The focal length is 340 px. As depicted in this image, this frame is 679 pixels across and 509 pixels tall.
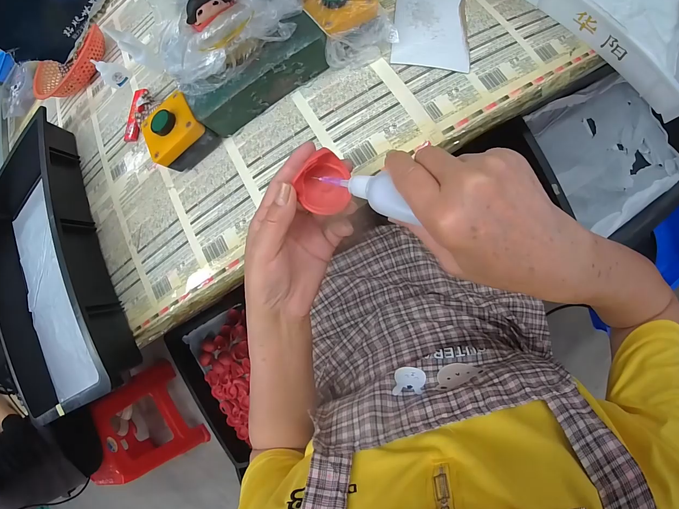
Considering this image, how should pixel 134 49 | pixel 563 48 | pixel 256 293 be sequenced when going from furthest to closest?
pixel 134 49, pixel 563 48, pixel 256 293

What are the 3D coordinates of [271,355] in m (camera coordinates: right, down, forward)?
(-0.063, 0.094, 0.298)

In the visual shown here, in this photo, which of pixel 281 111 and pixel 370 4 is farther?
pixel 281 111

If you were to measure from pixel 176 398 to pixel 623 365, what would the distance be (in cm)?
145.4

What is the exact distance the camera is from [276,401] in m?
0.33

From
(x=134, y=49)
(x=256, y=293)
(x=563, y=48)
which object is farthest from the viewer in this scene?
(x=134, y=49)

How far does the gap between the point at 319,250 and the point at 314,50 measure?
20.7 cm

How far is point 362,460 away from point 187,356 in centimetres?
84.4

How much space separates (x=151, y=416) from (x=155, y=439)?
0.14 m

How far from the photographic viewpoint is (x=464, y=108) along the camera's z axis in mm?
319

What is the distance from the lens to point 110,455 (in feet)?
2.65

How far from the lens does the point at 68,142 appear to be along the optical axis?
1.315 feet

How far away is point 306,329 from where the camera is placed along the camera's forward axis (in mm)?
302

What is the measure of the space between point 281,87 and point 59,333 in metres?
0.53

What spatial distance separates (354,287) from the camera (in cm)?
51.2

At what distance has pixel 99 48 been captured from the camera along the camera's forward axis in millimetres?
387

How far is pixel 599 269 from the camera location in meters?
0.17

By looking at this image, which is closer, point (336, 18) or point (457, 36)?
point (336, 18)

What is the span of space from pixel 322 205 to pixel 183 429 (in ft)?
4.35

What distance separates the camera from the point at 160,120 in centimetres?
30.8

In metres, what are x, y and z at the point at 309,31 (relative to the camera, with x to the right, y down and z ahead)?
(-0.029, -0.229, 0.289)

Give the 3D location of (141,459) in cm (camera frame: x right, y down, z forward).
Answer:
(-69.1, 73.3, 87.0)
